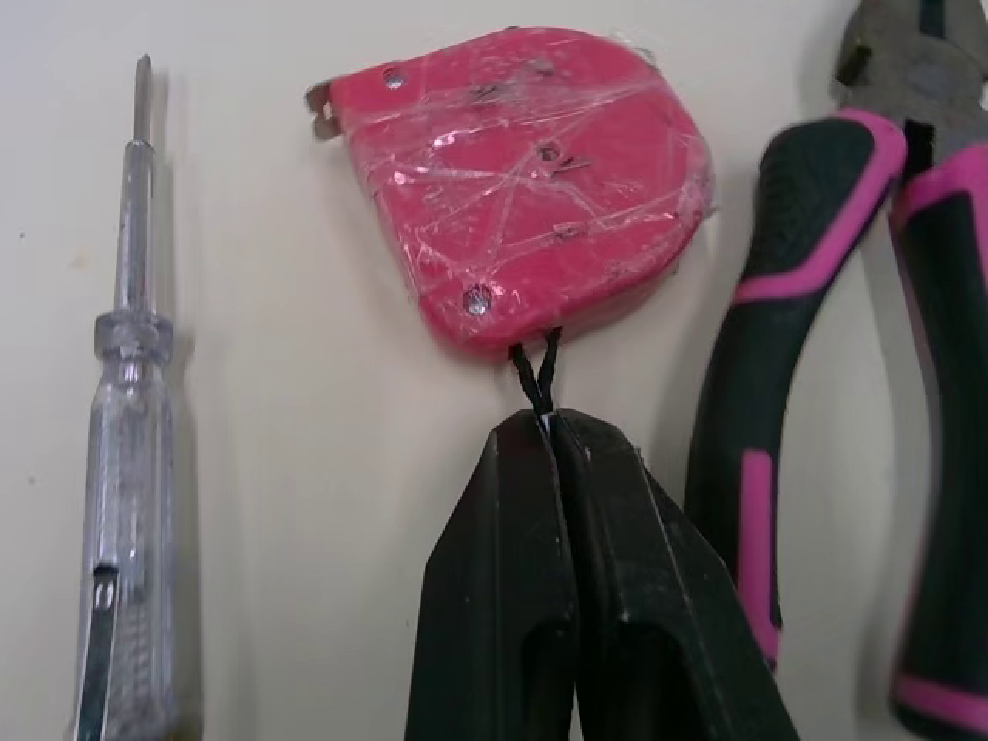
**What would you say the width of the pink tape measure is?**
Approximately 59 mm.

**Where along the depth axis is the pink tape measure, counting from the camera?**
Roughly 103 mm.

